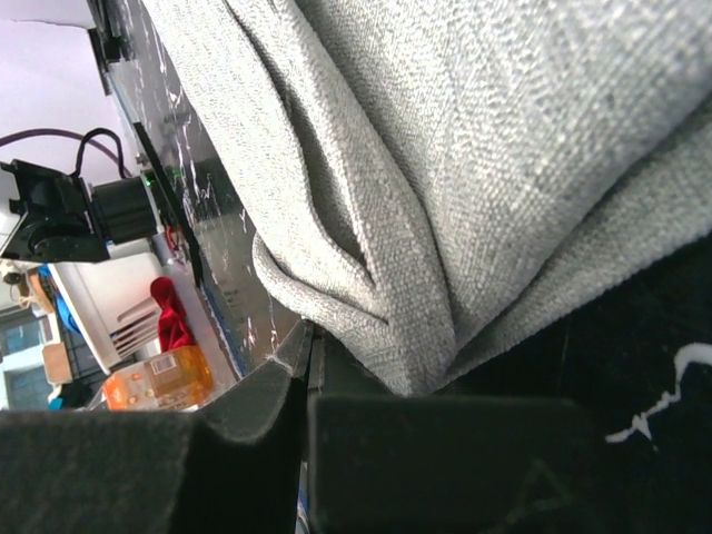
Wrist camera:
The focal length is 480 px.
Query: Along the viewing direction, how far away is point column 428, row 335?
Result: 91 mm
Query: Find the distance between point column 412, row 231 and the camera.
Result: 90 mm
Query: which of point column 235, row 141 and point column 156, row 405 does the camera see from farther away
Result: Point column 156, row 405
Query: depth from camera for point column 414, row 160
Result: 94 mm
